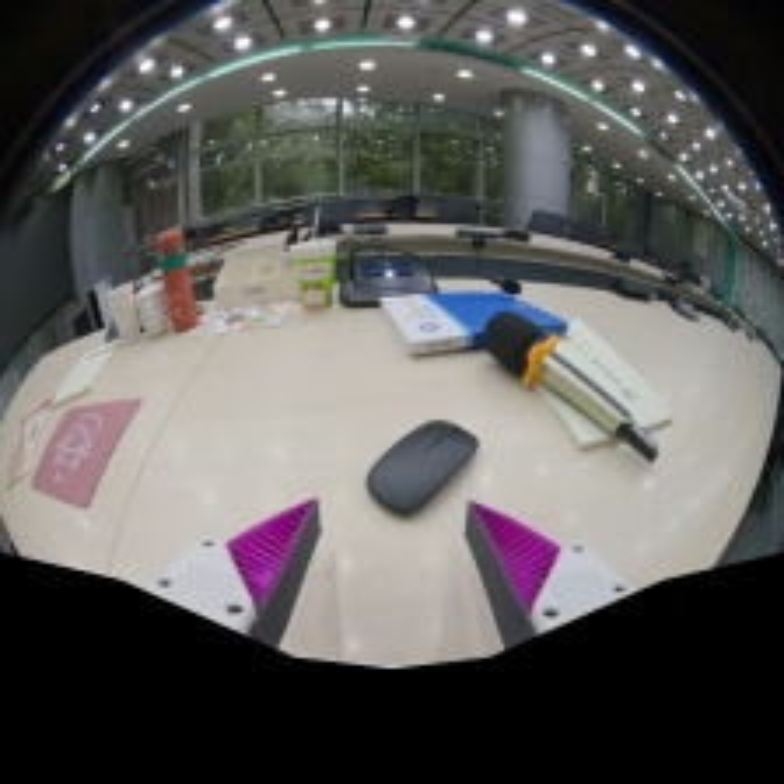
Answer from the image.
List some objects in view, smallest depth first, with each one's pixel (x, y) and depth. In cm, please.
black computer mouse: [425, 460], 25.2 cm
black microphone: [516, 341], 35.0 cm
white paper sheet: [579, 344], 45.2 cm
blue and white book: [428, 323], 45.8 cm
white mug: [152, 309], 48.7 cm
red bottle: [180, 299], 50.3 cm
green and white cup: [313, 264], 50.4 cm
white paper sheet: [243, 320], 56.1 cm
beige box: [246, 274], 63.7 cm

